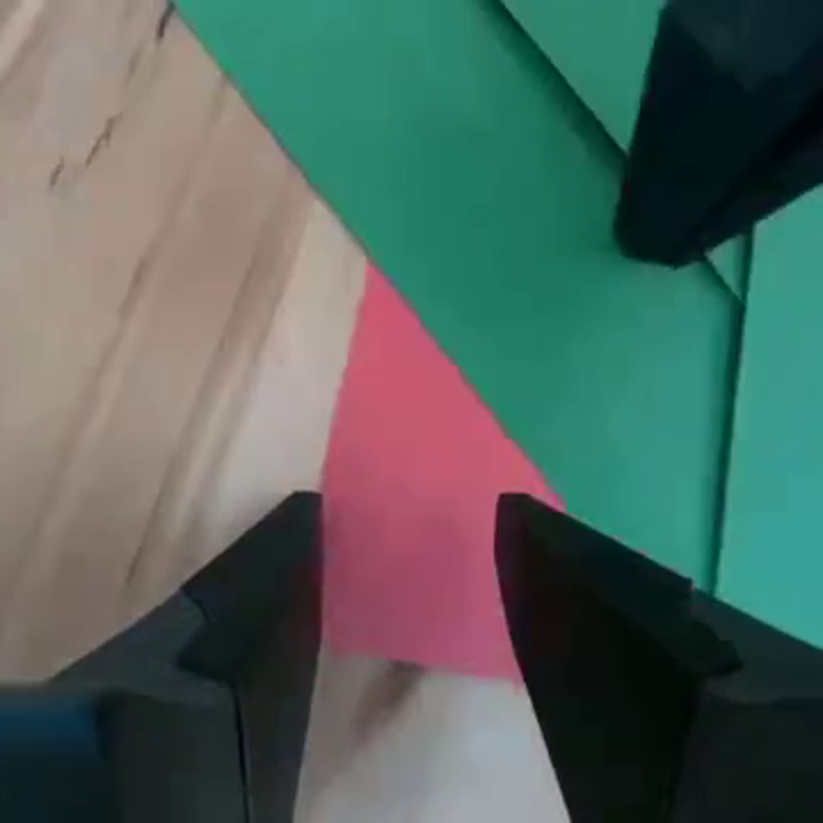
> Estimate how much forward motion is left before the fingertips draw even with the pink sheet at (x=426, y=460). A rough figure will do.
~15 mm
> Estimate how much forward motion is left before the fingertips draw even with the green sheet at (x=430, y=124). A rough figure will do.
~46 mm
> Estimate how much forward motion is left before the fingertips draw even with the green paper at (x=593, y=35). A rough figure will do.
~68 mm
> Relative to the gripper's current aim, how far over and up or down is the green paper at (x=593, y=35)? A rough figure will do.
right by 38 mm, up by 74 mm
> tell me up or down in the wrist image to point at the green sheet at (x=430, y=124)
up
